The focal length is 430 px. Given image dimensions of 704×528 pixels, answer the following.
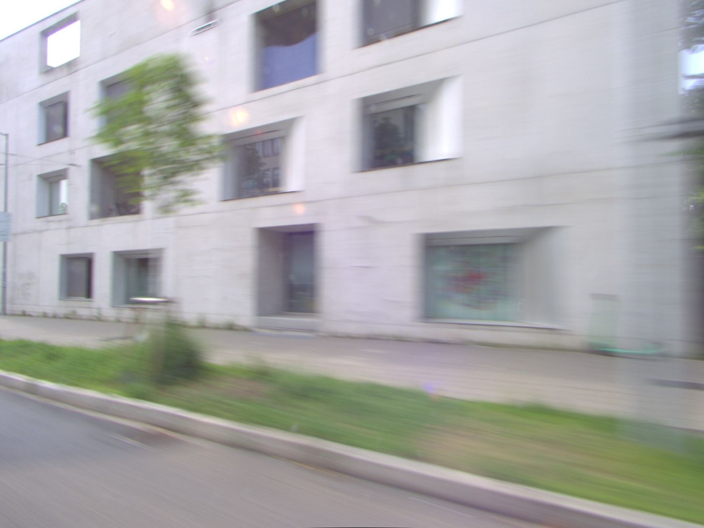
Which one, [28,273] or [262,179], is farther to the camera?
[28,273]

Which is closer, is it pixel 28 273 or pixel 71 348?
pixel 71 348

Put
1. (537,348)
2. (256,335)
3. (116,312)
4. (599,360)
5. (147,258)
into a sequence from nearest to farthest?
(599,360)
(537,348)
(256,335)
(116,312)
(147,258)

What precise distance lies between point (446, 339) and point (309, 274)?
572cm

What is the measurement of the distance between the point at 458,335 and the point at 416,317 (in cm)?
110

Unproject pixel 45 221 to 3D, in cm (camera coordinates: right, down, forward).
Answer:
(-1413, -186, 2016)

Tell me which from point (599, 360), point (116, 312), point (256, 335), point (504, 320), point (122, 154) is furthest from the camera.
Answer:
point (116, 312)

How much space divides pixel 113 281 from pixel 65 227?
4.31m

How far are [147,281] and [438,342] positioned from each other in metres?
12.2

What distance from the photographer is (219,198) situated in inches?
567

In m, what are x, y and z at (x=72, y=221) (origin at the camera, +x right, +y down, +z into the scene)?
(-12.08, -1.77, 18.94)

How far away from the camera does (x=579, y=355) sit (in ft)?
27.9

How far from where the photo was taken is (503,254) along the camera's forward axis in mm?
10217

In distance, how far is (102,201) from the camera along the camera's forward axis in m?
18.7

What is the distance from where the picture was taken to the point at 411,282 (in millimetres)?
10756

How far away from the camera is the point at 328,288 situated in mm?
12016

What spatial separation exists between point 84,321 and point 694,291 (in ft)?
61.8

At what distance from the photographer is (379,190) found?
11.3 meters

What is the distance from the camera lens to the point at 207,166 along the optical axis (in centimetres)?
727

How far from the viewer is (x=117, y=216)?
17.3 meters

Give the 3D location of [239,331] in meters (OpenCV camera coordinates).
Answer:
(-3.47, 1.99, 13.39)

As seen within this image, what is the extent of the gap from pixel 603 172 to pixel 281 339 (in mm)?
8319

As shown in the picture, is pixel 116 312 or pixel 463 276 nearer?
pixel 463 276
